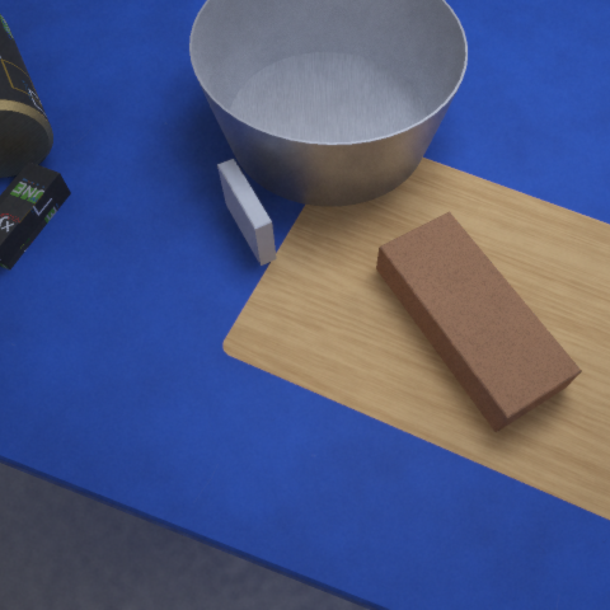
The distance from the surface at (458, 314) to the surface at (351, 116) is 7.6 inches.
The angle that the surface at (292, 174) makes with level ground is 79°.
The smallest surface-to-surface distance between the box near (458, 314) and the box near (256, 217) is 2.7 inches.
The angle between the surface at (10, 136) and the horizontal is 90°.
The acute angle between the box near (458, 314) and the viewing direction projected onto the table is 27°.
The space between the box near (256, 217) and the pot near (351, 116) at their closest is 0.4 inches.
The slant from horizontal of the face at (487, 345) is 0°.
